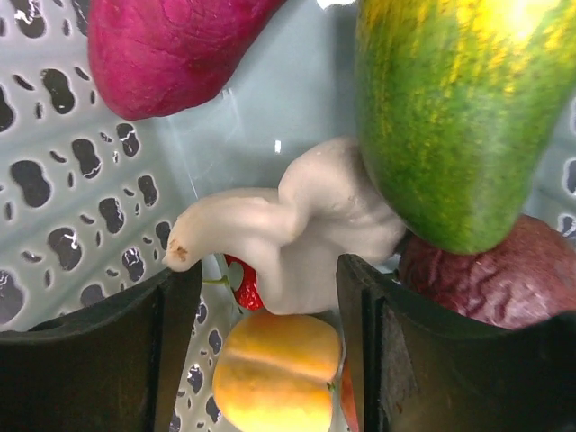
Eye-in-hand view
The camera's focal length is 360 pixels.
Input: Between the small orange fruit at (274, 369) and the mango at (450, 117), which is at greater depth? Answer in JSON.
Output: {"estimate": "small orange fruit"}
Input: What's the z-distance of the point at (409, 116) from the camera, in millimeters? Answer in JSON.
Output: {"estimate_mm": 85}
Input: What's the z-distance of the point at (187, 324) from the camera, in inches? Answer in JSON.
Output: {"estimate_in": 4.9}
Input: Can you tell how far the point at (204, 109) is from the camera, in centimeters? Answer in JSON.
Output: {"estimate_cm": 15.0}
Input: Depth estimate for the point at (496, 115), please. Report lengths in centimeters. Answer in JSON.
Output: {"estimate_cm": 7.8}
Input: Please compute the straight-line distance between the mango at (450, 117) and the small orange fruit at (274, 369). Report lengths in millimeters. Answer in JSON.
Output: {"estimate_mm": 123}
